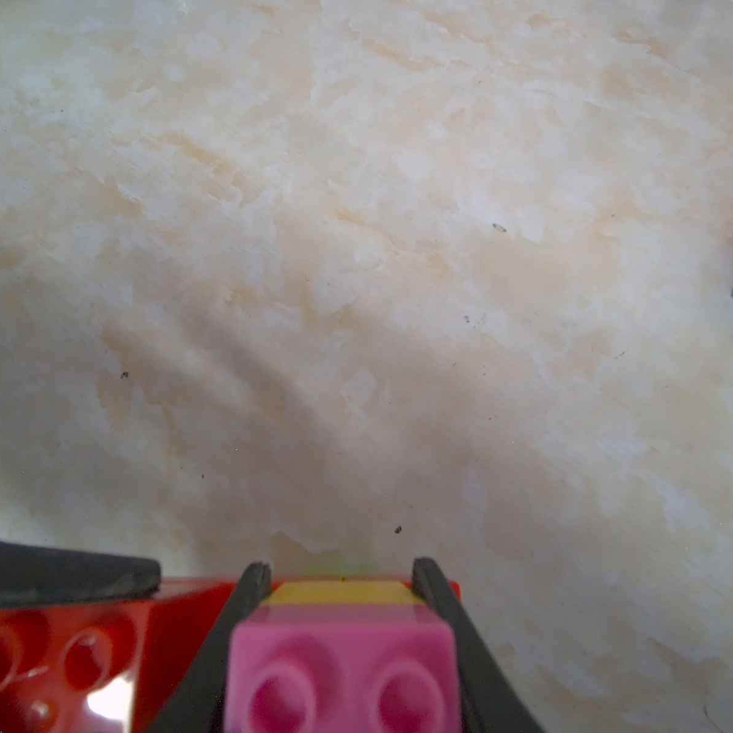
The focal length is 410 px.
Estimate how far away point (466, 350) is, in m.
0.202
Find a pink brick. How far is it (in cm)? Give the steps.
Pixel: (343, 673)
Edge pixels: (228, 668), (456, 668)
Size in pixels = 456 − 228 = 228 px
Real size ≈ 3.1 cm
Distance = focal length × real size ÷ size in pixels = 410 × 3.1 ÷ 228 = 5.6 cm
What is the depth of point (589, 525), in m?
0.174
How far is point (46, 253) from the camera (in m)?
0.216
